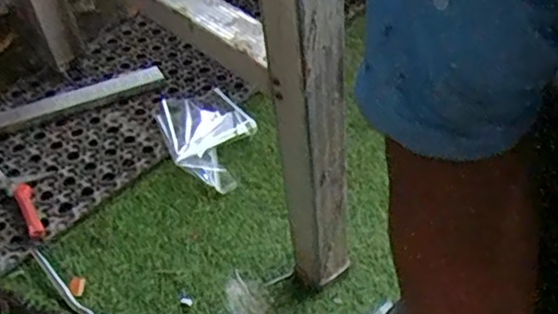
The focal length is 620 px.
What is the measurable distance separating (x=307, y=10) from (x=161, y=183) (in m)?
0.457

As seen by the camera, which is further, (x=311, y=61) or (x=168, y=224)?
(x=168, y=224)

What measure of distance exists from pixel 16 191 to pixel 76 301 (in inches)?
7.47

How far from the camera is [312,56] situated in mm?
480

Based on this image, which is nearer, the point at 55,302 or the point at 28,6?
the point at 55,302

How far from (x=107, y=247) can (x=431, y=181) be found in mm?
488

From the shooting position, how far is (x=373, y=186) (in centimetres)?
84.9

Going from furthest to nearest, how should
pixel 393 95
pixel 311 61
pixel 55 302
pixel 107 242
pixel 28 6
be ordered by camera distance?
pixel 28 6 > pixel 107 242 > pixel 55 302 > pixel 311 61 > pixel 393 95

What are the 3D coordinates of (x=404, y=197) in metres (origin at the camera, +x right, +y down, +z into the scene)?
(0.081, 0.027, 0.399)

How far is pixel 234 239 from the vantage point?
2.559ft

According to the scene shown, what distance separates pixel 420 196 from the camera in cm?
39.4

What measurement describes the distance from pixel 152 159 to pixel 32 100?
0.763 ft

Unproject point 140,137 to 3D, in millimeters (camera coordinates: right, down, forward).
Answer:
(-202, -29, 903)

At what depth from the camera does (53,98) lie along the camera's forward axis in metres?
0.951

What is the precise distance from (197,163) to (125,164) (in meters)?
0.100

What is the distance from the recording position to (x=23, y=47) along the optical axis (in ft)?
3.468

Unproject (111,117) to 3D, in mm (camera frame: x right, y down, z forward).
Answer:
(-254, -59, 940)

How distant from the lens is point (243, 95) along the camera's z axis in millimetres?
997

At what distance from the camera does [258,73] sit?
1.044m

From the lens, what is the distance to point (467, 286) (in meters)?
0.374

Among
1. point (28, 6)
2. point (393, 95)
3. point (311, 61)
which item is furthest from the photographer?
point (28, 6)

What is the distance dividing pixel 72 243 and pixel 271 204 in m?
0.258
